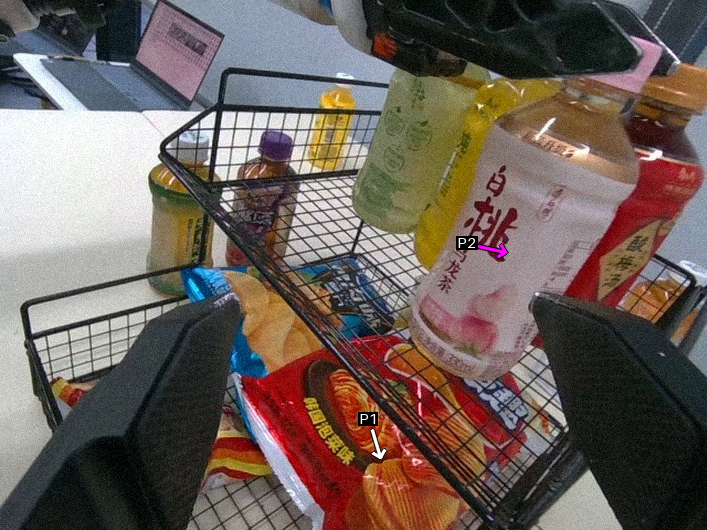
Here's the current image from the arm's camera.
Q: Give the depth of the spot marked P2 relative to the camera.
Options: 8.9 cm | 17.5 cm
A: 17.5 cm
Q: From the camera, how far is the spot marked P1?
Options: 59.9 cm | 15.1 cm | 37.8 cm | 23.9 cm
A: 23.9 cm
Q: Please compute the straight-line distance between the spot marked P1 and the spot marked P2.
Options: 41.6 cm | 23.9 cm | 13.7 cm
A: 13.7 cm
